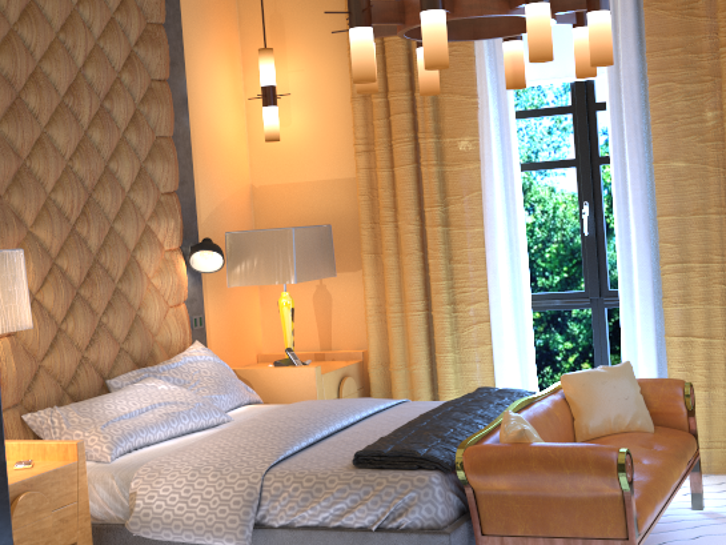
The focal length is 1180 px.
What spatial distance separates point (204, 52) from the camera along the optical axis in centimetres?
673

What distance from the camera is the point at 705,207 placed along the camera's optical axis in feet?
19.4

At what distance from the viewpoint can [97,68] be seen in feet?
18.6

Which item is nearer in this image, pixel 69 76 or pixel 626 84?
pixel 69 76

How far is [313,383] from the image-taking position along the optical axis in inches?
247

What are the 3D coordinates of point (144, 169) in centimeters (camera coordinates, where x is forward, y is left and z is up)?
(602, 110, 52)

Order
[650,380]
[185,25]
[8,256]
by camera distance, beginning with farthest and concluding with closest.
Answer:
[185,25]
[650,380]
[8,256]

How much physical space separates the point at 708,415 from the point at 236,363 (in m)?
2.66

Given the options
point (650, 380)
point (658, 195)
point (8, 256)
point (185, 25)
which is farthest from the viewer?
point (185, 25)

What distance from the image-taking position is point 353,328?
6.93 m

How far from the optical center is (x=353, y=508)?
4.26 metres

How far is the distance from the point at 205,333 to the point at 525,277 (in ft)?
5.80

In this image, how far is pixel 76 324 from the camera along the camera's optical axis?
5445mm

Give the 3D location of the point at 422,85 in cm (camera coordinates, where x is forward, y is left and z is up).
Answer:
(495, -25, 78)

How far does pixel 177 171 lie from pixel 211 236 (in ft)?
1.84

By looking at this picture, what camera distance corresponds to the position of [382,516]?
4.20 meters

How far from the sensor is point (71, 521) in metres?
4.41

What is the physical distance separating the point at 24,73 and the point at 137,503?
77.0 inches

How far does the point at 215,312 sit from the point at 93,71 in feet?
5.37

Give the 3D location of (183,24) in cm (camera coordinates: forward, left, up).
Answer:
(654, 99, 136)

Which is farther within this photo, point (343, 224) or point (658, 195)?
point (343, 224)

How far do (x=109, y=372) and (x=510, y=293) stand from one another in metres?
2.16

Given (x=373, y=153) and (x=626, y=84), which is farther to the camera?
(x=373, y=153)
